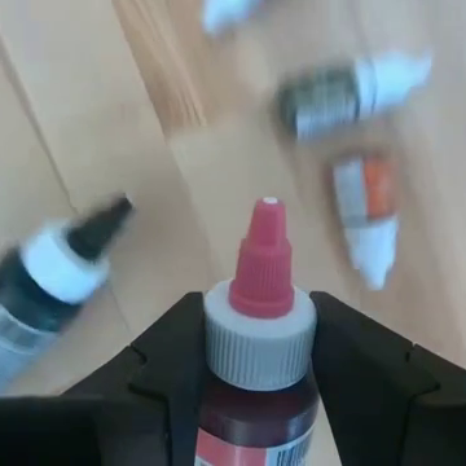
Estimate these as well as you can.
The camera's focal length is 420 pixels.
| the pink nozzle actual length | 2.5 cm |
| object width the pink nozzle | 1.1 cm |
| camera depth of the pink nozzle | 8.8 cm |
